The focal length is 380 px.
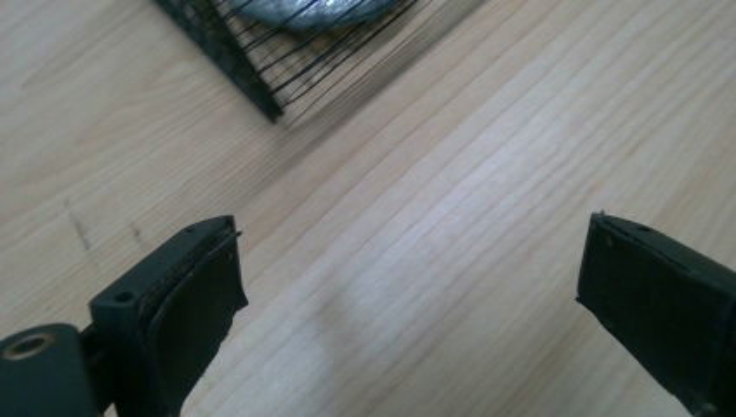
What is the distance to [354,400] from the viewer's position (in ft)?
0.417

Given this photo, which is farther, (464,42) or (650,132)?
(464,42)

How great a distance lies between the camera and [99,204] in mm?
168

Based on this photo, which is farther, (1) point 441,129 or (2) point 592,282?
(1) point 441,129

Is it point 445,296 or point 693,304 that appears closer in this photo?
point 693,304

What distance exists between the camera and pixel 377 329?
0.438ft

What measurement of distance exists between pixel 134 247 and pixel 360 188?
9.9cm

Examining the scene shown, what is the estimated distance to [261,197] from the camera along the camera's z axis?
157 mm

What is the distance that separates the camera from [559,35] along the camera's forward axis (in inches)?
6.33

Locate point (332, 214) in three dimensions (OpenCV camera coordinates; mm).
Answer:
(-14, 2, 150)

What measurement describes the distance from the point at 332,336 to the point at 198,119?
0.117 metres

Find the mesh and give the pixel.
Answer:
(302, 14)

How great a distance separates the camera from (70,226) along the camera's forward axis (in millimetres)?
167

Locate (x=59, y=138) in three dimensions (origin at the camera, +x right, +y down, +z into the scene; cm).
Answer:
(-15.2, -3.5, 18.4)

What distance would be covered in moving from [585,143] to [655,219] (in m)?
0.036

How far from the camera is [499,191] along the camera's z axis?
0.468ft

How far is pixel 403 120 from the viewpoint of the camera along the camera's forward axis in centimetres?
15.9

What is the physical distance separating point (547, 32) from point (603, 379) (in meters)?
0.138
